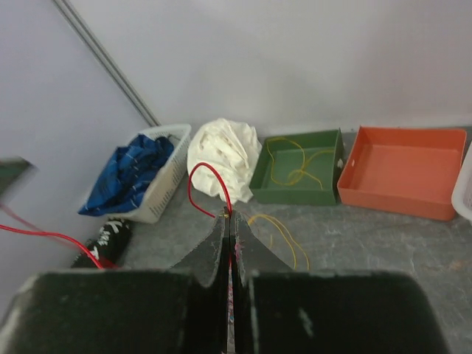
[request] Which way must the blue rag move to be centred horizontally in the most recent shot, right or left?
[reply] right
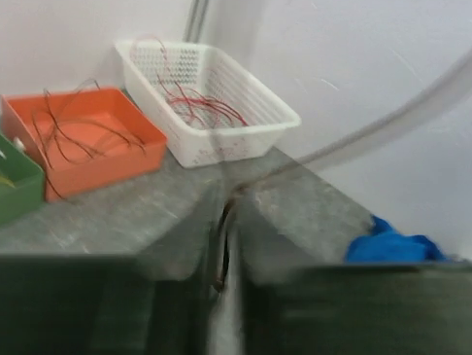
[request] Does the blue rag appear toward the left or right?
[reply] right
